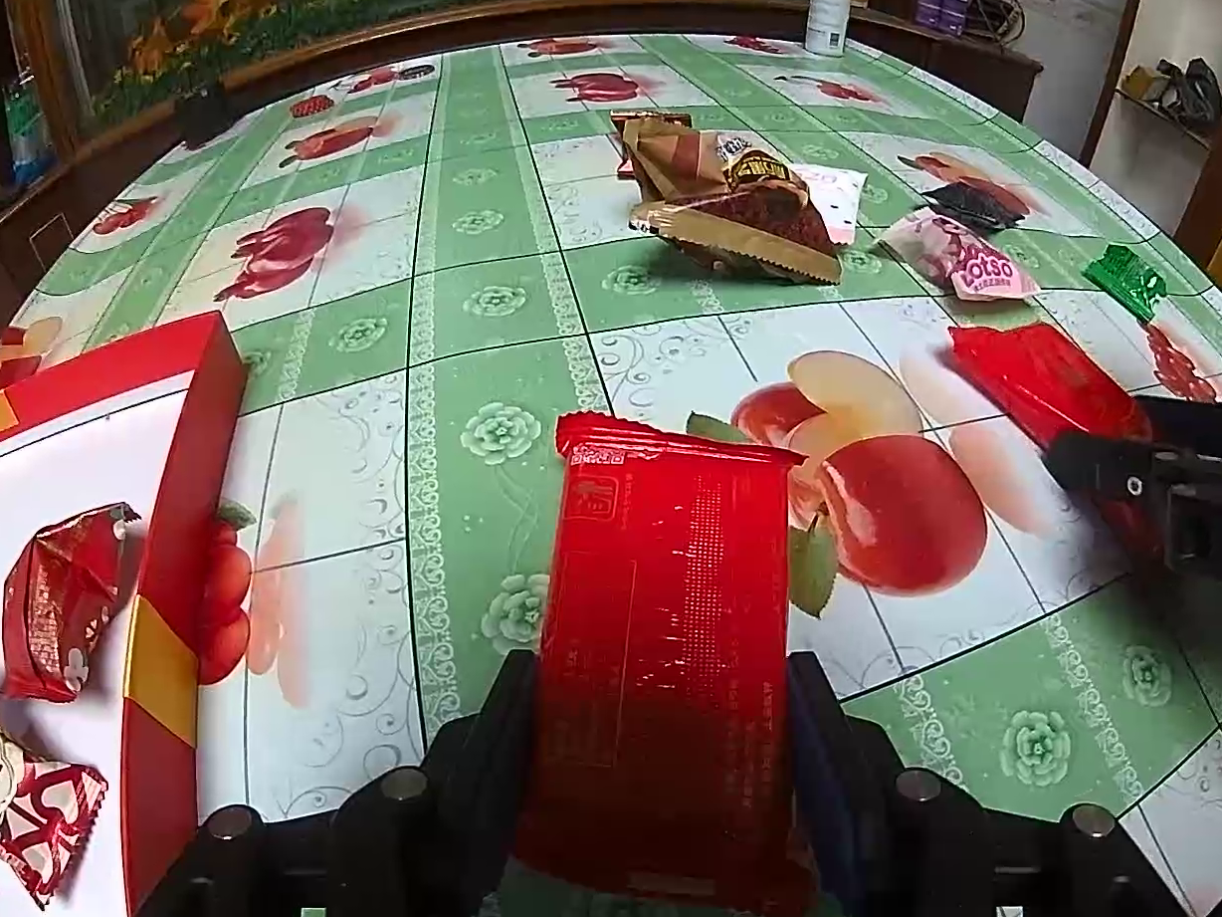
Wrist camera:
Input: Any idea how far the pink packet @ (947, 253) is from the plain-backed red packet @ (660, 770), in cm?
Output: 22.3 centimetres
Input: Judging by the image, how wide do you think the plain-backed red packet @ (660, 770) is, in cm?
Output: 4.5 centimetres
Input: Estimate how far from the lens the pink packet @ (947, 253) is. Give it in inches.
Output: 8.5 inches
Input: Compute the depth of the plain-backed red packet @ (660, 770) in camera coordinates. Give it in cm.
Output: 10.0 centimetres
